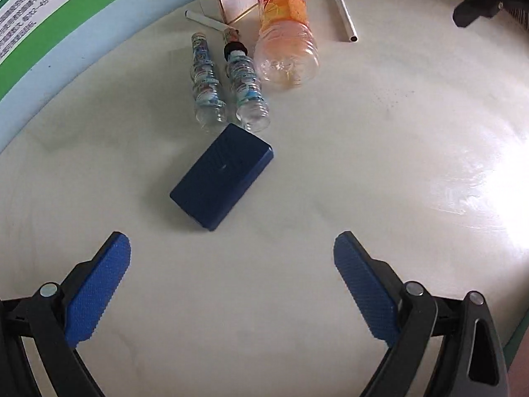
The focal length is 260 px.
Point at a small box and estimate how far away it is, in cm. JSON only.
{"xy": [209, 190], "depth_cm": 21.7}
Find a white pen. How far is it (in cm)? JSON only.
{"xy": [347, 22], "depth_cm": 28.6}
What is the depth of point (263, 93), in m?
0.264
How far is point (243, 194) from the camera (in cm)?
22.6
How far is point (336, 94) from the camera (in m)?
0.248
